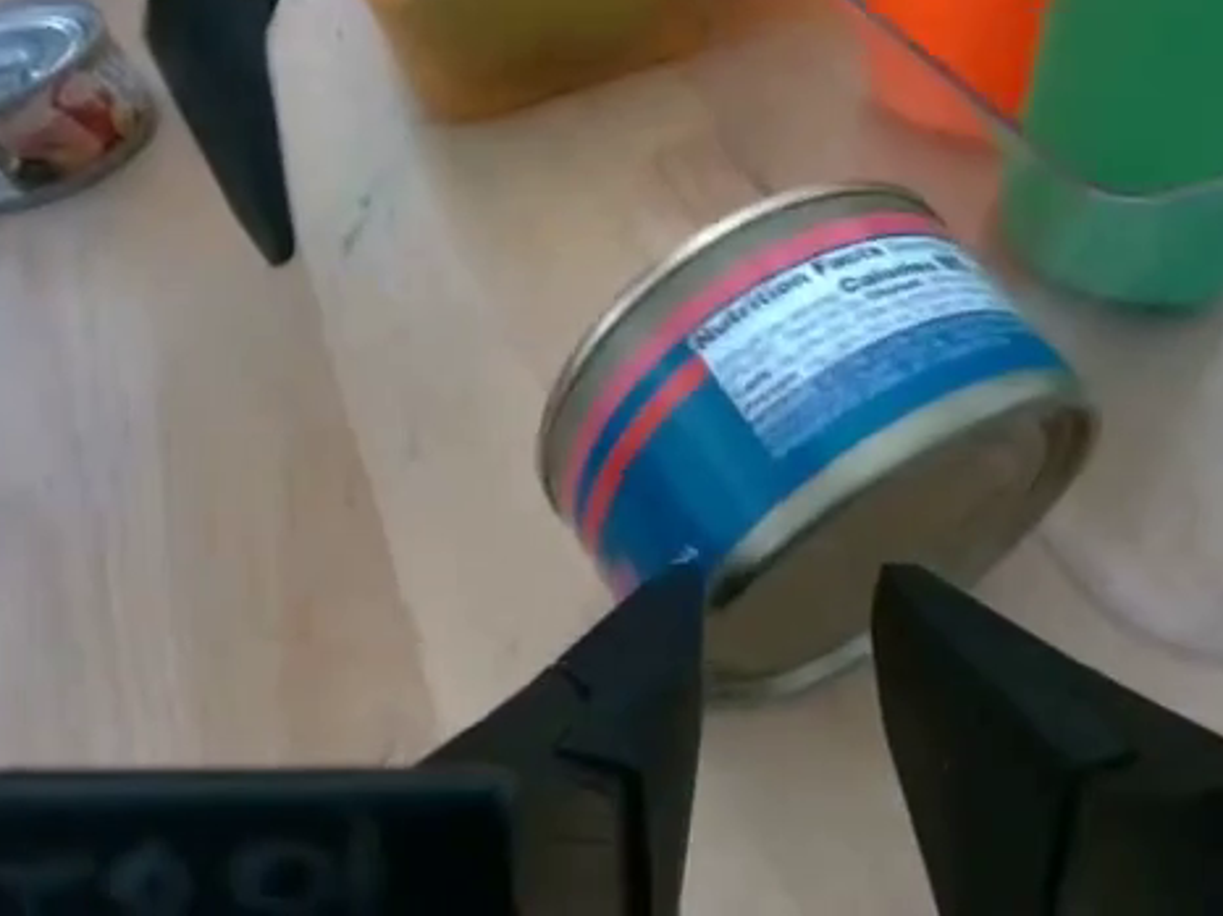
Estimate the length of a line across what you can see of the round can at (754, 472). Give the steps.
Real size ≈ 7.0 cm
Endpoints: (617, 591), (985, 275)
Apparent size = sqrt((985 - 617)^2 + (591 - 275)^2) = 485 px
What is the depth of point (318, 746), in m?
0.166
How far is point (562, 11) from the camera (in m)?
0.272
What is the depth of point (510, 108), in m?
0.292
